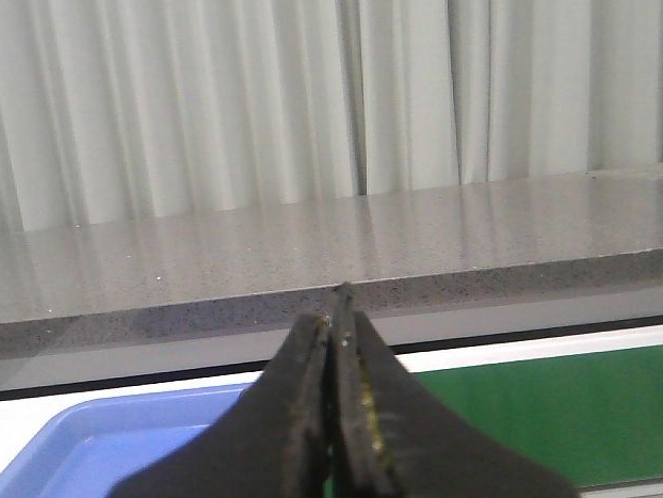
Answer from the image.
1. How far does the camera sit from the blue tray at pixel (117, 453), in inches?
That's 19.7 in.
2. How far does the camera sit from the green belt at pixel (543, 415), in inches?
That's 15.1 in.
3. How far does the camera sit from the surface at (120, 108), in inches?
That's 45.1 in.
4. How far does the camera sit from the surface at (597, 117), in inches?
That's 47.3 in.
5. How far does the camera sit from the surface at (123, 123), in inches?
That's 45.5 in.
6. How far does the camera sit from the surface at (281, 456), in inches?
That's 2.6 in.
